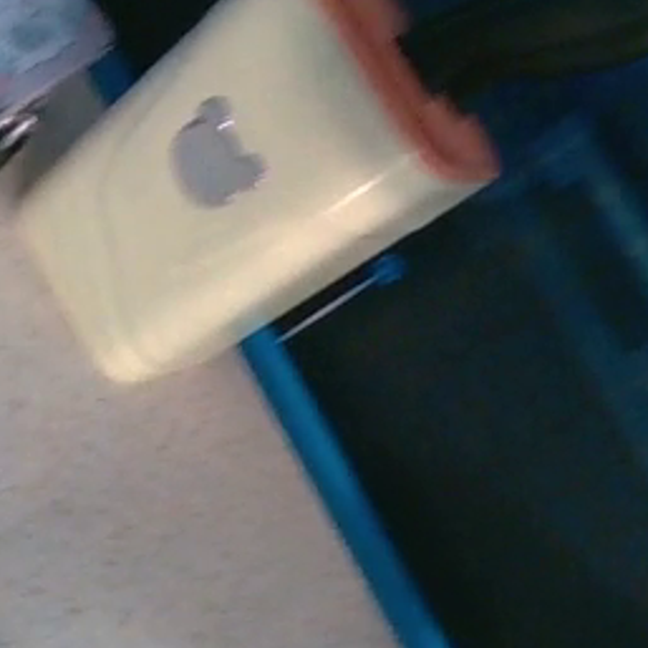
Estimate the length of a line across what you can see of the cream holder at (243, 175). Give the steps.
True span ≈ 20.6 cm
Opposite edges: (51, 282), (400, 54)
Span in pixels = √((400 − 51)² + (282 − 54)²) = 417 px
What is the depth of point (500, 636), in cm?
64.6
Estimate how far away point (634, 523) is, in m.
0.600
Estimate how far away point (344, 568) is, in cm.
59.4
